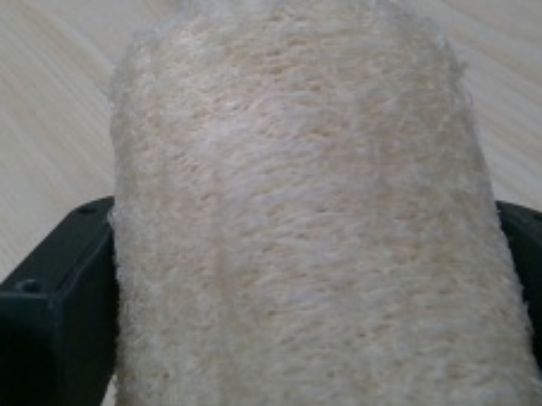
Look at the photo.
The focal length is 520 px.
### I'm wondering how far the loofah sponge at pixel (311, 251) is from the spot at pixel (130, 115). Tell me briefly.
3.6 cm

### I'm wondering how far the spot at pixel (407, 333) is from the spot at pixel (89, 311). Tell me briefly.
4.3 cm

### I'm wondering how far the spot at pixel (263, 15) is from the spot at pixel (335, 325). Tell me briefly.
4.4 cm

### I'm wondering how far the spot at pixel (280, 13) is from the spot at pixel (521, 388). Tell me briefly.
5.9 cm

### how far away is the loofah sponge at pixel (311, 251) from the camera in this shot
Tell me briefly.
Looks like 6.5 cm.

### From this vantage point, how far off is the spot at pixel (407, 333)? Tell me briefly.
Depth: 6.3 cm.

